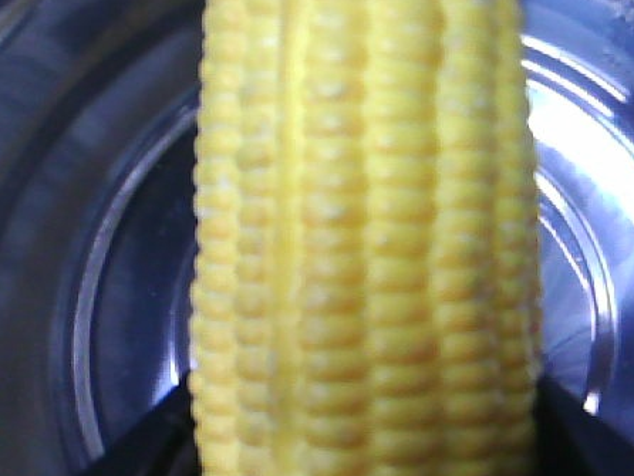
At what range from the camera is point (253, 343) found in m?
0.080

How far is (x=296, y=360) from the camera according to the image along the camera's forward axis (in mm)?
77

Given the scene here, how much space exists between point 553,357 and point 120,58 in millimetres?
141

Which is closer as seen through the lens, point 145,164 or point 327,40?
point 327,40

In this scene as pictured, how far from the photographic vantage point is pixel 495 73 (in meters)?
0.086

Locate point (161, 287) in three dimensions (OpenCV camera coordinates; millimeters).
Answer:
(-45, 14, 206)

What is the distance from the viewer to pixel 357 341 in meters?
0.076

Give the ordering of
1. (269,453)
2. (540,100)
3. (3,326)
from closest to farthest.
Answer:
(269,453), (3,326), (540,100)

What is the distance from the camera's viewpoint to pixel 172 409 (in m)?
0.092

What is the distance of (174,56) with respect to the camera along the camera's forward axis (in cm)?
19.2

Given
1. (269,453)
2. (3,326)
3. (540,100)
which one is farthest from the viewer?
(540,100)

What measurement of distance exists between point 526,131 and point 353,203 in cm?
2.8

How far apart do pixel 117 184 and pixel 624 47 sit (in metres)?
0.140

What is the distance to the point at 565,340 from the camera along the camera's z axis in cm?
19.3

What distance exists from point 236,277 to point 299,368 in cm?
1.4

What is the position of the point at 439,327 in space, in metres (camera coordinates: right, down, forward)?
(0.014, 0.010, 0.078)

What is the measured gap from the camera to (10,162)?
0.177 meters

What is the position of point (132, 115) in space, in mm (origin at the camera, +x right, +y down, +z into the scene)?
(-50, -34, 194)

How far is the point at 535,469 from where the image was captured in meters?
0.083

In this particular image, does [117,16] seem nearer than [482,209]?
No

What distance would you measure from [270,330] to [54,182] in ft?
0.430
